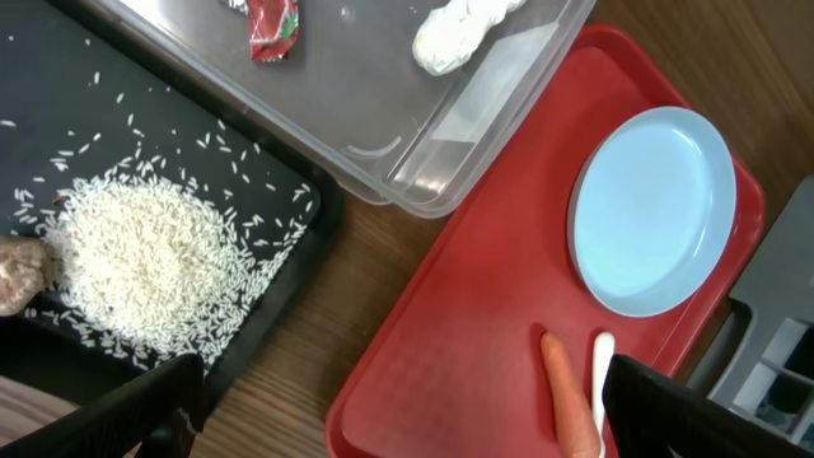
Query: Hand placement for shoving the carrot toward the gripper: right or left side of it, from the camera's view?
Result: right
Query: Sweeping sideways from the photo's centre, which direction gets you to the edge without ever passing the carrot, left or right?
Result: left
